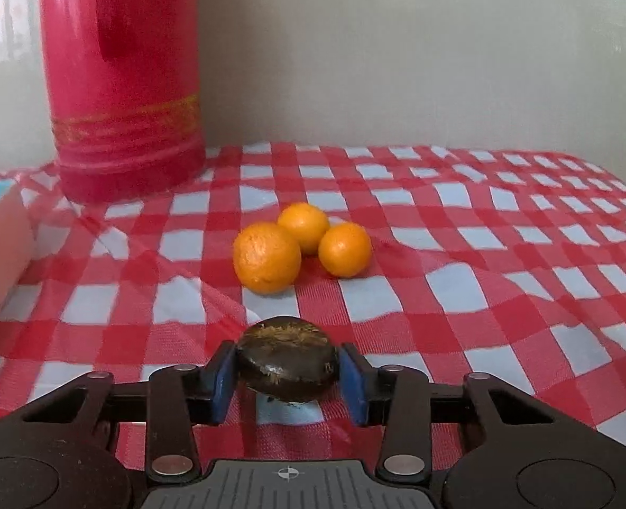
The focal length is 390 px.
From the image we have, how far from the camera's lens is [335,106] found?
432 millimetres

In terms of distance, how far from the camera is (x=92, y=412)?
7.1 centimetres

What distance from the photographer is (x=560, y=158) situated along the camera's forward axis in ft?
1.564

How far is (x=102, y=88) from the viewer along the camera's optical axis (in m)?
0.248

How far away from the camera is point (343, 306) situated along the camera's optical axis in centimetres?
21.1

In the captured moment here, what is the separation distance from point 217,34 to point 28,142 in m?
0.270

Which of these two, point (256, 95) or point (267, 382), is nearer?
point (267, 382)

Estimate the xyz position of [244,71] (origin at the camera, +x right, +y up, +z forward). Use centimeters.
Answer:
(-7.3, 20.0, 39.5)

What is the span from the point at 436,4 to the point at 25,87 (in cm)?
49.7

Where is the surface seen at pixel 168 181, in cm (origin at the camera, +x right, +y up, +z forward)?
(-12.1, 6.2, 31.3)

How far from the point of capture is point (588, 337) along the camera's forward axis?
181 millimetres

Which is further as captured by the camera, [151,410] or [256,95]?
[256,95]

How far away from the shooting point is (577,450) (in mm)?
57

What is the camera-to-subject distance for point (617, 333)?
0.634 feet

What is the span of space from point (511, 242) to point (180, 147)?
27.8 centimetres

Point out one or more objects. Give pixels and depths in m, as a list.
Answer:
- glossy red plastic flask (122,44): 0.232 m

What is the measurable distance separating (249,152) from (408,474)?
1.228ft

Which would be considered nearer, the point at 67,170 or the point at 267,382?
the point at 267,382
